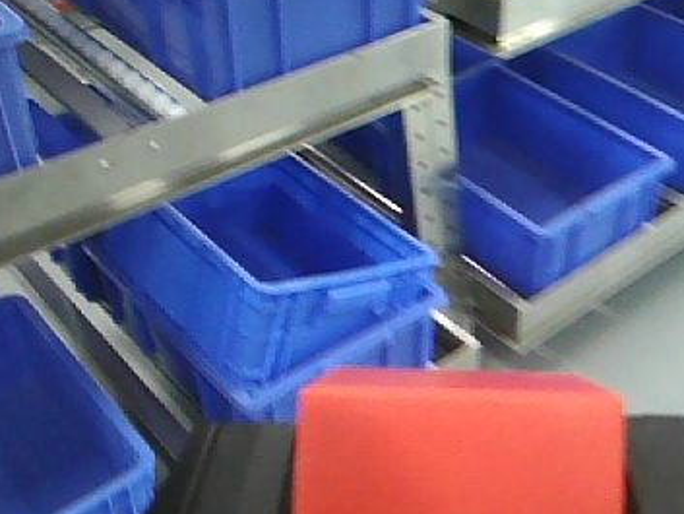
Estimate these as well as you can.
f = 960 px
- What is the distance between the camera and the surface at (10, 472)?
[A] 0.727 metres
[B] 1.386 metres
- [B] 1.386 metres
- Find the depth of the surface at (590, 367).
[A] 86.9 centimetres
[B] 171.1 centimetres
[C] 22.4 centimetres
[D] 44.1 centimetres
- [B] 171.1 centimetres
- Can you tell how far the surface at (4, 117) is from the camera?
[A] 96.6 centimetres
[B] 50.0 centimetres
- [A] 96.6 centimetres
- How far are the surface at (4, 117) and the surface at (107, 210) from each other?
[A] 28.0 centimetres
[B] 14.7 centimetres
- [B] 14.7 centimetres
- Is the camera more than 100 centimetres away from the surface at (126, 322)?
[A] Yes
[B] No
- [A] Yes
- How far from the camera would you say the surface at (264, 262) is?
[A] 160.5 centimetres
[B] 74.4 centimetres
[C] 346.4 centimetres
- [A] 160.5 centimetres
